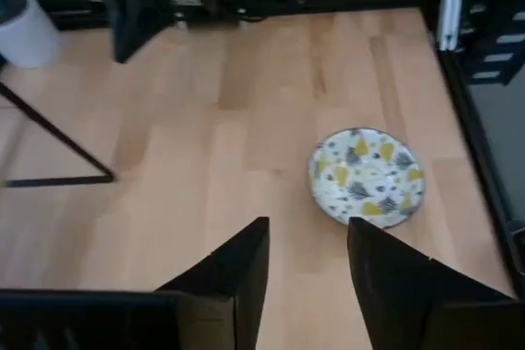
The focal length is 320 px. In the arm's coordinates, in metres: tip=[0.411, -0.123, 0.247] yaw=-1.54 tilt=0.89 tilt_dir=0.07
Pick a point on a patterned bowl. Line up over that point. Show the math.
Patterned bowl: pixel (367, 184)
Spot straight below the gripper: (297, 321)
Offset right in the image ≈ 0.090 m
Offset up in the image ≈ 0.148 m
Image right, in the arm's axes = (cos(yaw), sin(yaw)) = (cos(-1.54), sin(-1.54)) = (0.031, -1.000)
Image up, in the arm's axes = (-sin(yaw), cos(yaw)) = (1.000, 0.031)
Move = offset right · image right + offset up · image up = 0.090 · (0.031, -1.000) + 0.148 · (1.000, 0.031) = (0.151, -0.085) m
New position = tip + move = (0.411, -0.123) + (0.151, -0.085) = (0.562, -0.208) m
Distance to move = √(0.151² + (-0.085)²) = 0.173 m
Lined up before the move (within 0.02 m)? 0.173 ≥ 0.02, so no
